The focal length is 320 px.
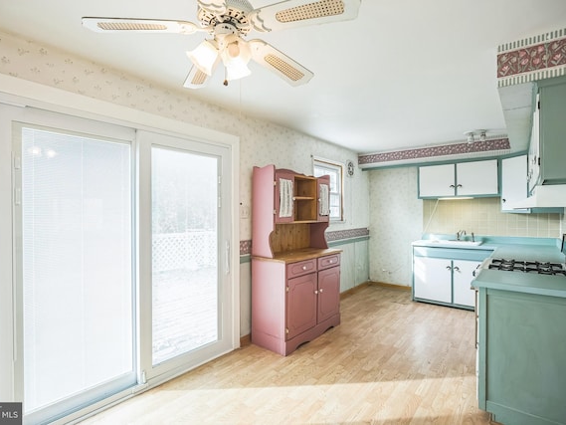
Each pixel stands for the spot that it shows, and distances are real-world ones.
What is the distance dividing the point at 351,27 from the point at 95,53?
5.13 feet

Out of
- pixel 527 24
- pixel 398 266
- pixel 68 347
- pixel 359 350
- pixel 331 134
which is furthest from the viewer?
pixel 398 266

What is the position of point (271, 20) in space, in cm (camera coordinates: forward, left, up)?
(115, 4, 69)

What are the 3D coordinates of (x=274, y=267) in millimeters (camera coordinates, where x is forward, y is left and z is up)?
(3130, 92, -532)

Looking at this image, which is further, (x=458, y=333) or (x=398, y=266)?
(x=398, y=266)

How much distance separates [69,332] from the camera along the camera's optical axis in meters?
2.06

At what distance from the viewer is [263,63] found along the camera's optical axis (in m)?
1.43

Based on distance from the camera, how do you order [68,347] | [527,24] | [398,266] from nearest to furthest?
[527,24], [68,347], [398,266]

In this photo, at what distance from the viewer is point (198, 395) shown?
2371 mm

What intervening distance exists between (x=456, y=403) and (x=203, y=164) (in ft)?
8.80

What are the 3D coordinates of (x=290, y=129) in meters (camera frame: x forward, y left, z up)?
(3.93, -0.09, 1.01)

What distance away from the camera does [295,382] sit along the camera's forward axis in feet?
8.43

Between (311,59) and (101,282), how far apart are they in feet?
6.88

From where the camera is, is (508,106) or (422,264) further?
(422,264)

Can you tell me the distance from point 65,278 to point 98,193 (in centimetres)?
59

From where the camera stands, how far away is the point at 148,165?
244 centimetres

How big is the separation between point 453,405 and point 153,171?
9.07 ft

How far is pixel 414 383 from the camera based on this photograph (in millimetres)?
2577

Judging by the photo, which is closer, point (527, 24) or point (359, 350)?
point (527, 24)

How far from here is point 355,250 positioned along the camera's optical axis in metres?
5.43

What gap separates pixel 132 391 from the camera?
2341 mm

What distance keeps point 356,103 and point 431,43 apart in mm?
1064

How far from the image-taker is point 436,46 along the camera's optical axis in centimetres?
196
